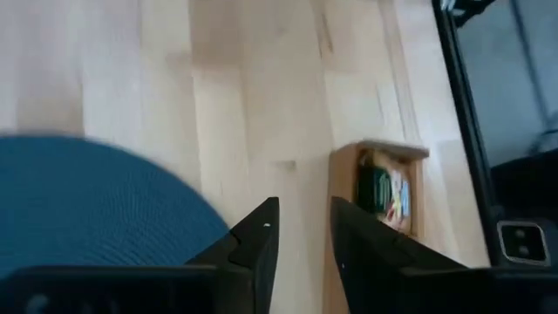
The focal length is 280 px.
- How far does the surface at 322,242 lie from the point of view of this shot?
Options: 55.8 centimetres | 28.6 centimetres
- 28.6 centimetres
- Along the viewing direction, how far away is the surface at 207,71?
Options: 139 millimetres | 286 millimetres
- 286 millimetres
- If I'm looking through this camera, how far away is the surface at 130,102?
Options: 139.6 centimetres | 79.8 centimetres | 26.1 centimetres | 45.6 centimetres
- 26.1 centimetres
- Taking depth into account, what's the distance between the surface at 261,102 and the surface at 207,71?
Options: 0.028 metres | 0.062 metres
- 0.062 metres
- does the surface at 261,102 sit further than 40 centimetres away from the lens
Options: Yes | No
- No
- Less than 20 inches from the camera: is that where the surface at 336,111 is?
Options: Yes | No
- Yes
